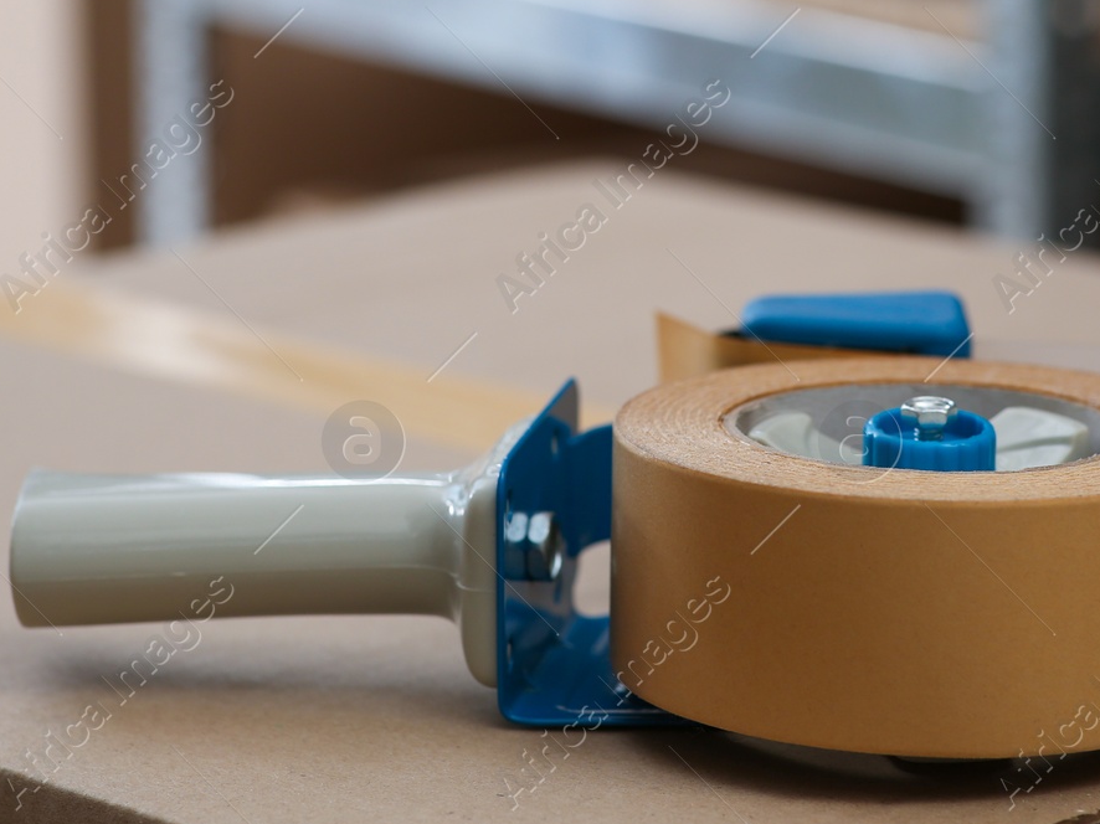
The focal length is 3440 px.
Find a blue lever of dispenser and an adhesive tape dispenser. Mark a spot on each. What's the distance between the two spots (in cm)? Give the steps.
Blue lever of dispenser: pixel (865, 320), depth ≈ 72.2 cm
Adhesive tape dispenser: pixel (756, 551), depth ≈ 61.9 cm
Gap across the image ≈ 4.6 cm
Depth gap = 72.2 − 61.9 = 10.3 cm
Straight-line distance = √(gap across the image² + depth gap²) = √(4.6² + 10.3²) = 11.3 cm
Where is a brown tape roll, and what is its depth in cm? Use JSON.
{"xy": [929, 571], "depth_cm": 61.1}
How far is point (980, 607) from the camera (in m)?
0.613
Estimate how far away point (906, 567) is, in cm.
61.1
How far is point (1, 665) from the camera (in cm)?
70.4
